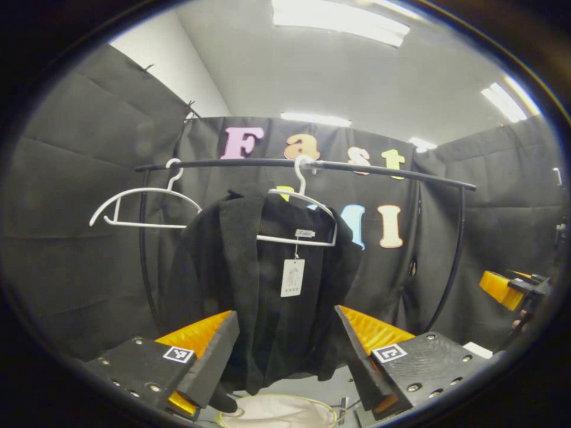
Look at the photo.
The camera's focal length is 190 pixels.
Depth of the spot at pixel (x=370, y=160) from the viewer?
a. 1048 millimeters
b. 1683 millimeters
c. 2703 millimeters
a
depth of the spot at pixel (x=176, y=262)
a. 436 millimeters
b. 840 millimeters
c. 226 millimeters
c
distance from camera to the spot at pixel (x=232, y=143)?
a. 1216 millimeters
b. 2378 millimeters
a
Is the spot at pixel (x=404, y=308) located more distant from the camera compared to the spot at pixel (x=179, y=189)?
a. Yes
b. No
b
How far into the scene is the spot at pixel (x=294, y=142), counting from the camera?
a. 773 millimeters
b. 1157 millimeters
b
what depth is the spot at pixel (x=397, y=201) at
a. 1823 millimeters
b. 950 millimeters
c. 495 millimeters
b
